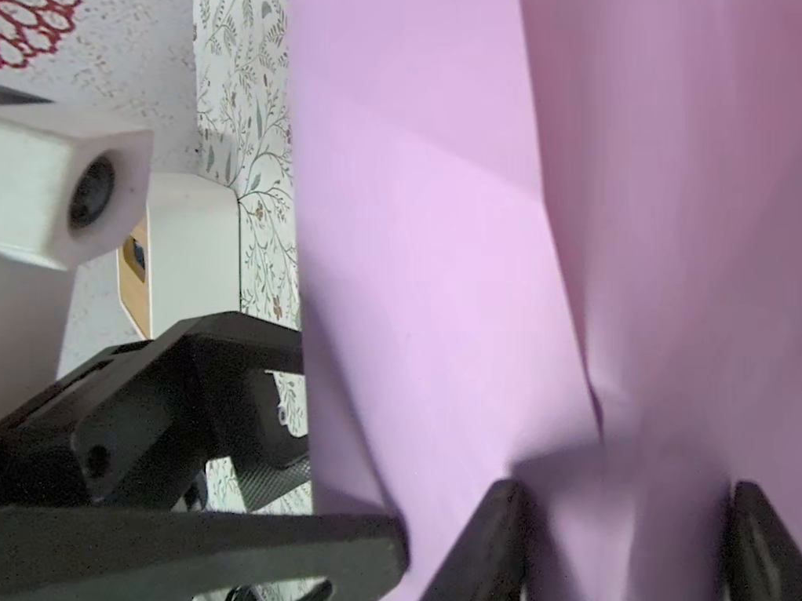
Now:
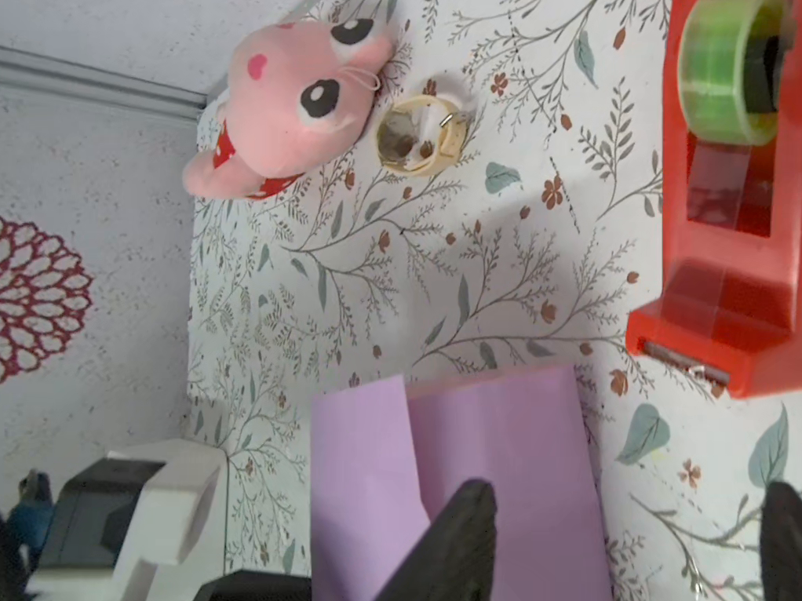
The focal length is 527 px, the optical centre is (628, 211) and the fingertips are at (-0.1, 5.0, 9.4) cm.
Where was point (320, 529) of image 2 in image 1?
[307, 271]
